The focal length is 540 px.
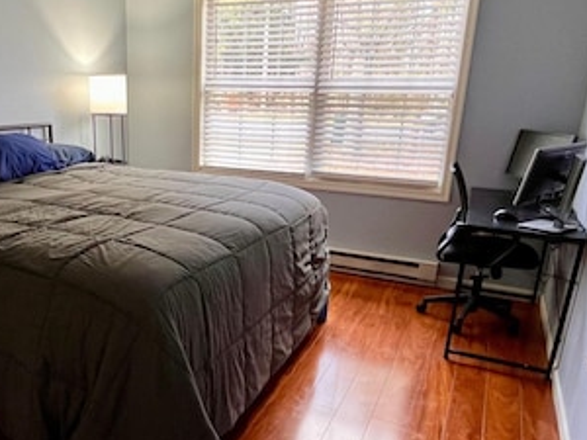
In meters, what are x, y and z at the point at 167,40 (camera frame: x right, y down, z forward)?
(-1.06, -1.46, 4.42)

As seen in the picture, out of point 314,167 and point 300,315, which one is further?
point 314,167

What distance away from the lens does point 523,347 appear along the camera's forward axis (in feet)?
10.3

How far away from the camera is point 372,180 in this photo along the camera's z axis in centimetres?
408

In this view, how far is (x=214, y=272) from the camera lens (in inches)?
69.1

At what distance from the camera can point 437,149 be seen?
3920 mm

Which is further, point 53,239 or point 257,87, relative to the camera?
point 257,87

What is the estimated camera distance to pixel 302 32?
4.08 metres

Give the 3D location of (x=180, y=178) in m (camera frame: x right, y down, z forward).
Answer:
(-0.64, -0.22, 2.94)

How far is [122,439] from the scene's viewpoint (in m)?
1.41

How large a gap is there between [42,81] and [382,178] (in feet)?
8.25

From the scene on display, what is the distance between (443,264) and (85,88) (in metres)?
2.98

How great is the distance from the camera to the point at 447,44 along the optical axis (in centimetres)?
381

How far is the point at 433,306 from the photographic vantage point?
3.63 metres

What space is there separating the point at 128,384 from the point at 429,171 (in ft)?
9.81

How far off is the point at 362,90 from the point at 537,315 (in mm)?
1836

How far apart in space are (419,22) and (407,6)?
0.13 metres

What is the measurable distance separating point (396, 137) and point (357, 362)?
181 centimetres

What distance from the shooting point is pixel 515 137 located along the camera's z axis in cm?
376

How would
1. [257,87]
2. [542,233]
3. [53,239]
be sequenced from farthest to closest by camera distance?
[257,87]
[542,233]
[53,239]

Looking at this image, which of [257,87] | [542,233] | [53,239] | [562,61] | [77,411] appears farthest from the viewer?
[257,87]

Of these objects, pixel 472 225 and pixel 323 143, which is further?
pixel 323 143

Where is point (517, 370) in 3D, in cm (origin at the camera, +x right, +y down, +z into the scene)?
(106, 76, 287)
